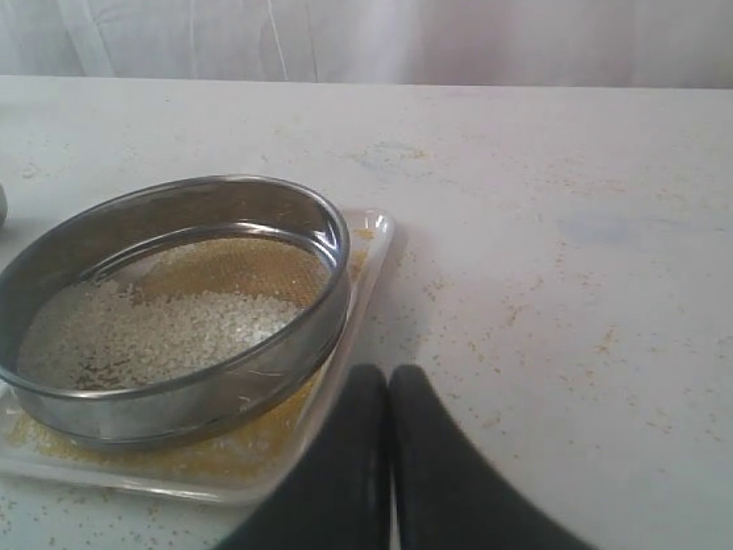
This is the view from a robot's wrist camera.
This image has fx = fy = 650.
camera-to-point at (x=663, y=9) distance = 656 millimetres
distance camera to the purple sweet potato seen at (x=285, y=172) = purple sweet potato not visible
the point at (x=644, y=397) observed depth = 326 millimetres
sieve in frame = yes
